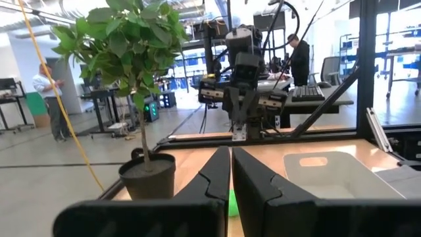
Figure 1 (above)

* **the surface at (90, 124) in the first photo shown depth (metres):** 4.617
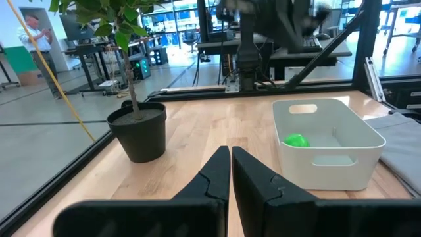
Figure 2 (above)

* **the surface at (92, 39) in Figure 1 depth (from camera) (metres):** 0.371
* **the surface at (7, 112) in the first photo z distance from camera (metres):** 4.984
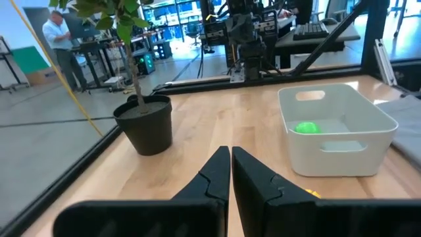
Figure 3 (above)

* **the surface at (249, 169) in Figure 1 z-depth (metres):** 0.078
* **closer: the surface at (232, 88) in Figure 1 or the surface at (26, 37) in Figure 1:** surface at (232, 88) in Figure 1
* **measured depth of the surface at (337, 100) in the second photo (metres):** 0.424
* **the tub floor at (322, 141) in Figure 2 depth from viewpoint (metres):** 0.440
